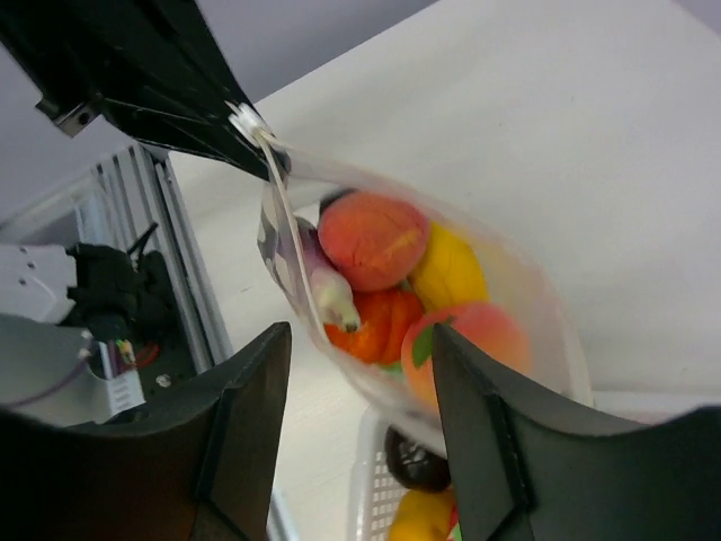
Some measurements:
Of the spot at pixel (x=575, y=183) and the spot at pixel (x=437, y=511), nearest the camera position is the spot at pixel (x=437, y=511).
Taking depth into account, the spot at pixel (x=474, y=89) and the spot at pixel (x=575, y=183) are 0.19 metres apart.
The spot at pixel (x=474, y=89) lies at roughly 0.58 metres from the camera.
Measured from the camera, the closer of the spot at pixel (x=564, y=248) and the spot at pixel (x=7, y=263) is the spot at pixel (x=7, y=263).
